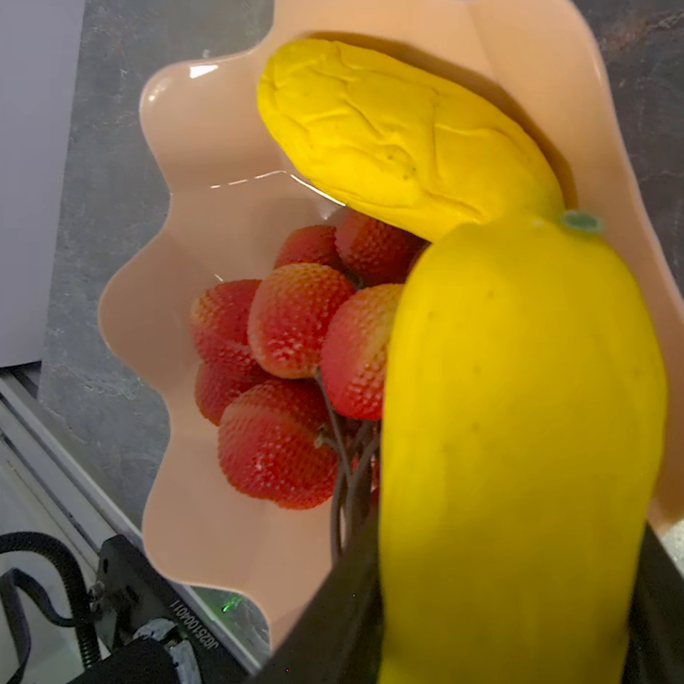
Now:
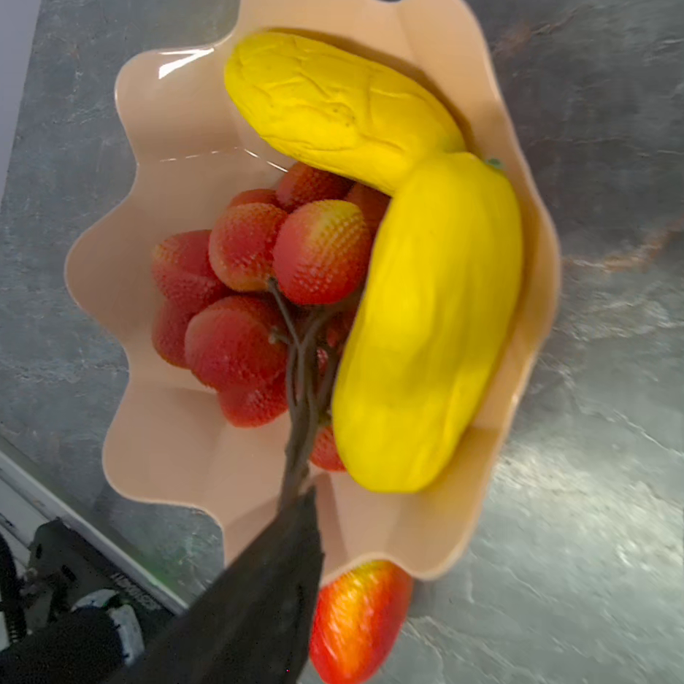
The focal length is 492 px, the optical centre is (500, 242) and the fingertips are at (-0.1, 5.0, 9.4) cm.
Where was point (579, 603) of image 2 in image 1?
out of view
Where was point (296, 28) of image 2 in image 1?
[343, 31]
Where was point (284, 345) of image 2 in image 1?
[333, 453]
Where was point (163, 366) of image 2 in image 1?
[207, 424]
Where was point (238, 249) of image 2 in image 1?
[280, 335]
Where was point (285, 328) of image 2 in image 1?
[333, 437]
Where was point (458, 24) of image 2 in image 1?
[564, 36]
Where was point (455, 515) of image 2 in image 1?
out of view
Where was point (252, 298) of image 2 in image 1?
[297, 389]
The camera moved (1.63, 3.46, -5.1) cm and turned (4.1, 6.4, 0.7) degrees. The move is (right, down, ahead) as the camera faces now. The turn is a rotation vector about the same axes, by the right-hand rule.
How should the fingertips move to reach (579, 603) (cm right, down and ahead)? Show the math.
In image 1: out of view, so can't triangulate
Depth by eye ~ 21.6 cm
Right of the camera ~ 3.5 cm
Down from the camera ~ 14.9 cm
From the fingertips = (right, down, depth) - fingertips = (3.5, 14.9, 21.6) - (-0.1, 5.0, 9.4) = (3.6, 9.9, 12.2) cm
Between the fingers? no
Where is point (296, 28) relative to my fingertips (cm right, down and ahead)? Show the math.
In image 1: (343, 31)
Lens distortion: small, but non-square pixels can throw off triangulation
Depth by eye ~ 22.7 cm
Right of the camera ~ -9.5 cm
Down from the camera ~ -9.3 cm
From the fingertips = (right, down, depth) - fingertips = (-9.5, -9.3, 22.7) - (-0.1, 5.0, 9.4) = (-9.4, -14.3, 13.3) cm
Between the fingers? no
